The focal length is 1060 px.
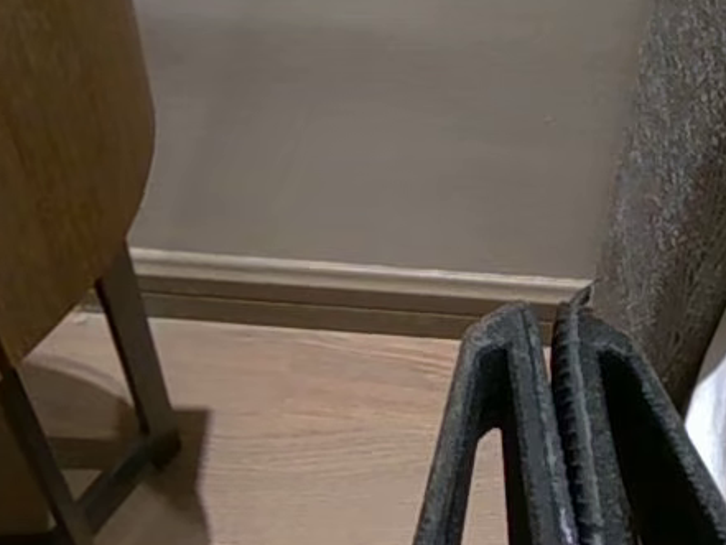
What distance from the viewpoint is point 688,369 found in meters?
0.54

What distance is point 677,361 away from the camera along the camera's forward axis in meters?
0.54

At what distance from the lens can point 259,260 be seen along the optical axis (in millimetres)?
1070

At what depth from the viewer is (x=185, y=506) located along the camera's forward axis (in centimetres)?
99.4

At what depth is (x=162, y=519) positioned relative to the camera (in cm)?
98.6

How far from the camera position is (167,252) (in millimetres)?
1085
